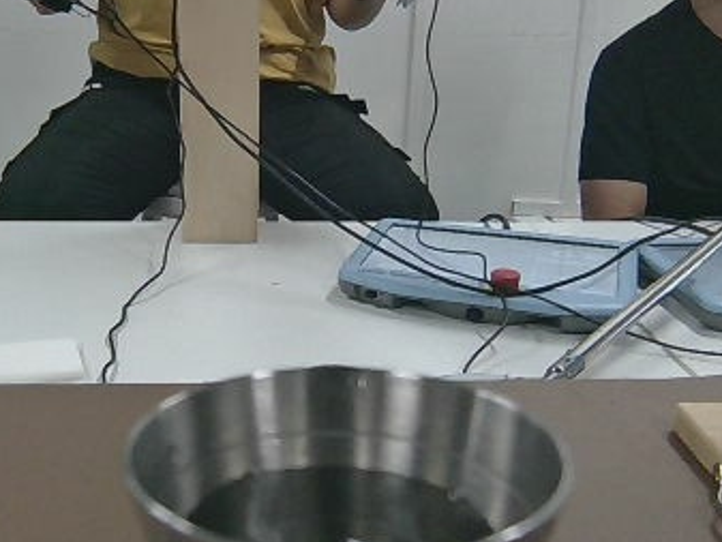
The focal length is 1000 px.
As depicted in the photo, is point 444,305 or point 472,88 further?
point 472,88

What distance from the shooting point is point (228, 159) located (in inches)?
46.40

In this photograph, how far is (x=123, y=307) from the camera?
3.282 feet

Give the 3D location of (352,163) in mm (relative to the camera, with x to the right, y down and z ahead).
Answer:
(-13, -156, 1451)

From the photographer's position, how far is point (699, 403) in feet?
1.949

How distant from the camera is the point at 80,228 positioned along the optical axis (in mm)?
1249

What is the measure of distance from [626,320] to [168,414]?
86.8 cm

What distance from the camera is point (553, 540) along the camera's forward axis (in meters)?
0.488

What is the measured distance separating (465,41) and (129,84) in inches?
46.43

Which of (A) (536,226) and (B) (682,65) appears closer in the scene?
(A) (536,226)

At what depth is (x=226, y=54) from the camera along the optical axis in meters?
1.150

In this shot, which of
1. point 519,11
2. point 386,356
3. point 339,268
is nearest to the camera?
point 386,356

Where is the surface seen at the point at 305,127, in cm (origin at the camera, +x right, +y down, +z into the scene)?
(-8.4, -21.8, 150.3)

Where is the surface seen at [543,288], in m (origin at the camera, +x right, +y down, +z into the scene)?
(0.178, 0.017, 1.008)

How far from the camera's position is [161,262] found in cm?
114.1

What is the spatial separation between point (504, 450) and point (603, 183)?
1474mm

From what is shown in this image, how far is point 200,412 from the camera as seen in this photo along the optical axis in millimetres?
126

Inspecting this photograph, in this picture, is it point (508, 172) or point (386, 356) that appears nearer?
point (386, 356)

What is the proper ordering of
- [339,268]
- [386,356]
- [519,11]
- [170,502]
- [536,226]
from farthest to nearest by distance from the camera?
[519,11] → [536,226] → [339,268] → [386,356] → [170,502]

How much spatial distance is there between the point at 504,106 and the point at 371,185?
1.235 meters

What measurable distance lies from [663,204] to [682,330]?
59.0 cm

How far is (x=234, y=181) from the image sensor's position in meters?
1.189

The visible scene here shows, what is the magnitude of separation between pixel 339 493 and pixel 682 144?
1508 millimetres
